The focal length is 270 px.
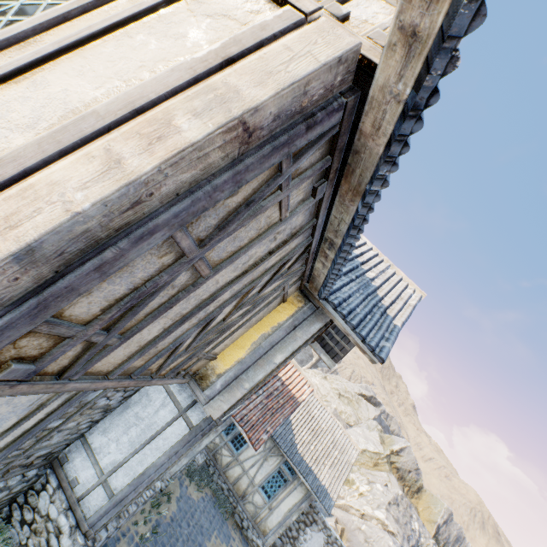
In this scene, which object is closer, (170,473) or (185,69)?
(185,69)

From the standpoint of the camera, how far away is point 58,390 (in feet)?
7.00

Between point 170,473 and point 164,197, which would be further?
point 170,473

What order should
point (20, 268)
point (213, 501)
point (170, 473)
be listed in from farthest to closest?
point (213, 501), point (170, 473), point (20, 268)

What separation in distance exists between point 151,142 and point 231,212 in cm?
70

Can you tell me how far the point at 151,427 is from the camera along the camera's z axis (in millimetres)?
5520

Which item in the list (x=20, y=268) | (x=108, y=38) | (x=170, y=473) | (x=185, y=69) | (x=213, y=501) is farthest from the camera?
(x=213, y=501)

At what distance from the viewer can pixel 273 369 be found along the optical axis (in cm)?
566

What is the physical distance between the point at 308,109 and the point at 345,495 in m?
29.5

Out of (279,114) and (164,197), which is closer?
(164,197)

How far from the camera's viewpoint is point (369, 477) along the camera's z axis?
95.0 ft

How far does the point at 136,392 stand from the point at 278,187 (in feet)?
18.4

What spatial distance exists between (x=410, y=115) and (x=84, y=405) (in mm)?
5639

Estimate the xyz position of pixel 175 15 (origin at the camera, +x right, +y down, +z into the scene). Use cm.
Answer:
(-63, -166, 176)

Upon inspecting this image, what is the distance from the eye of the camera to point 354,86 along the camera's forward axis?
6.07 ft

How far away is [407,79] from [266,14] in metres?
1.01

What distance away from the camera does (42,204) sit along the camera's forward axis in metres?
1.27

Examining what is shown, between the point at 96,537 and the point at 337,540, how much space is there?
12.6 metres

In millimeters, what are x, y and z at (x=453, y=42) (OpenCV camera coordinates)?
(850, -1092, 1292)

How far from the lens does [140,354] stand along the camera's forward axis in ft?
8.93

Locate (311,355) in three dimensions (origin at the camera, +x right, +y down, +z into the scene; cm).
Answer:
(693, 1487, 4981)

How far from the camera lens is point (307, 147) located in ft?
6.52

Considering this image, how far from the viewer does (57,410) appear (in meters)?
3.82
